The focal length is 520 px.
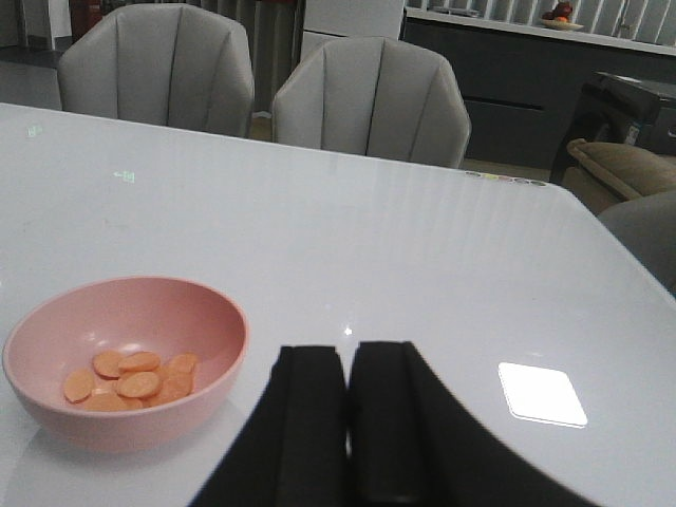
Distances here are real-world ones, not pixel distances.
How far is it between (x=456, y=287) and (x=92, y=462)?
0.36m

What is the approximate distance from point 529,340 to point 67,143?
69.0 centimetres

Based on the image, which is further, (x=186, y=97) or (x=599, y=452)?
(x=186, y=97)

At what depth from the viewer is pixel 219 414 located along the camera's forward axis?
344 mm

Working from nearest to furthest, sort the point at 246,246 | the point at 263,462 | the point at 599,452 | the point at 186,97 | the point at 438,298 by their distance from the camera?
the point at 263,462 → the point at 599,452 → the point at 438,298 → the point at 246,246 → the point at 186,97

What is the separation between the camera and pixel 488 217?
73.1 cm

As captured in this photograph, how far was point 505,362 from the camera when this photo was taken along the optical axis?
1.430ft

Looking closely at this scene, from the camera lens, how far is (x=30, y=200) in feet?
1.94

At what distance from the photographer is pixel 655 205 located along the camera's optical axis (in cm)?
75.0

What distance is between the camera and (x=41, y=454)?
0.30 meters

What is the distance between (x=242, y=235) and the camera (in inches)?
22.98

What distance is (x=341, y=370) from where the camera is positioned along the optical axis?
0.11 metres

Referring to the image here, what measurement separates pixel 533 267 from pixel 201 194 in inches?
16.45

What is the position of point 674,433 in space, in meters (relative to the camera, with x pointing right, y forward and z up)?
(0.251, 0.387, -0.142)

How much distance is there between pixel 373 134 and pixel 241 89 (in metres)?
0.35

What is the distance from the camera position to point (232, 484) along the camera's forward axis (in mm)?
71

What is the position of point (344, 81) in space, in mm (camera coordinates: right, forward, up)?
(25, 1311, 401)

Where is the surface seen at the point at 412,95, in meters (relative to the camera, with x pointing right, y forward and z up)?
(0.192, 1.294, 0.362)

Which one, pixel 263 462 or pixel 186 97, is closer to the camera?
pixel 263 462

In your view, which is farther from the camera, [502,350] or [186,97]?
[186,97]

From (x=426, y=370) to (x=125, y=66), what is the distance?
4.707 ft

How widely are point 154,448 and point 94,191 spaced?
0.41 metres

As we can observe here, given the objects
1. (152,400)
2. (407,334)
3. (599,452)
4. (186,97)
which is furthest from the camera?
(186,97)
